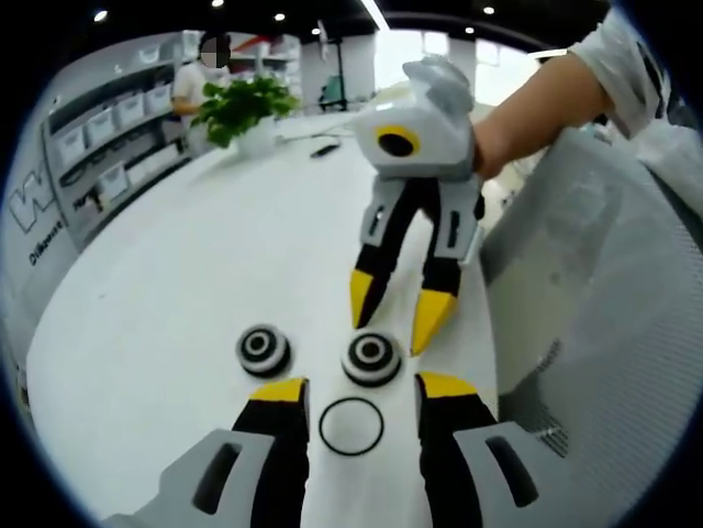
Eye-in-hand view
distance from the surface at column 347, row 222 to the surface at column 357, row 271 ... 144 mm
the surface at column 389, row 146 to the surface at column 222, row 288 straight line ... 221 mm
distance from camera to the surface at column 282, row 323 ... 197 mm
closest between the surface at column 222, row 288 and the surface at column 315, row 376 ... the surface at column 315, row 376
